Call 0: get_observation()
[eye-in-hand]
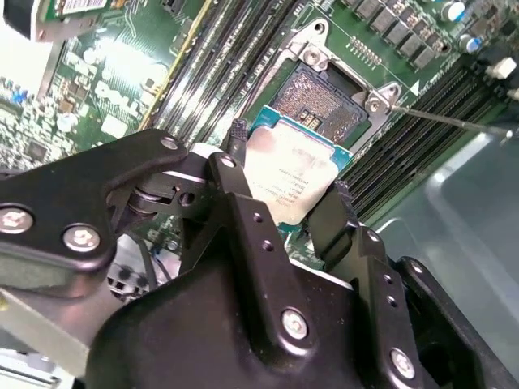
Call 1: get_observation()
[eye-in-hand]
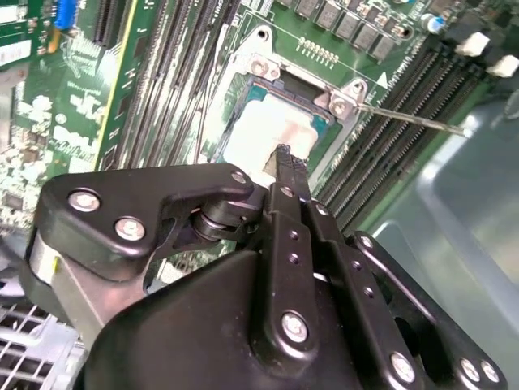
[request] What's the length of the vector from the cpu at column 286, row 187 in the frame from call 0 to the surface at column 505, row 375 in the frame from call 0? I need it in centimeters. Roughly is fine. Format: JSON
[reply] {"value_cm": 10}
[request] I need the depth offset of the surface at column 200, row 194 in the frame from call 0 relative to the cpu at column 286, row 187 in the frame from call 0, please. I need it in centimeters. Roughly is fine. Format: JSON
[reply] {"value_cm": -4}
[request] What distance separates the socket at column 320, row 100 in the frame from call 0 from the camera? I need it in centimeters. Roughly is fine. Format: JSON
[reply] {"value_cm": 19}
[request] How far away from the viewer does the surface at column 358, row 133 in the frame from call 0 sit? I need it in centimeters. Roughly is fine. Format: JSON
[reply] {"value_cm": 20}
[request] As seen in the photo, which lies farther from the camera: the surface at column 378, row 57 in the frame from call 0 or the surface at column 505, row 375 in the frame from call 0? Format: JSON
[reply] {"value": "surface at column 378, row 57 in the frame from call 0"}
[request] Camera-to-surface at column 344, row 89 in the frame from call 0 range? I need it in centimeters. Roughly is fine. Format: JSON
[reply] {"value_cm": 18}
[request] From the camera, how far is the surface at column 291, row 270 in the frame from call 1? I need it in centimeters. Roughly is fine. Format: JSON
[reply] {"value_cm": 8}
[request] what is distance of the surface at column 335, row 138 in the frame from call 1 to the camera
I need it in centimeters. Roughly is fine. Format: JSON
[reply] {"value_cm": 18}
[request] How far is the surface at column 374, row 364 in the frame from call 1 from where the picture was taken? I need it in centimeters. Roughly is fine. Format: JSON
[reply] {"value_cm": 6}
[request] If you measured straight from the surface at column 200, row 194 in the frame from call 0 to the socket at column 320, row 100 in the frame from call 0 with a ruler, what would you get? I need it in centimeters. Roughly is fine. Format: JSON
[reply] {"value_cm": 11}
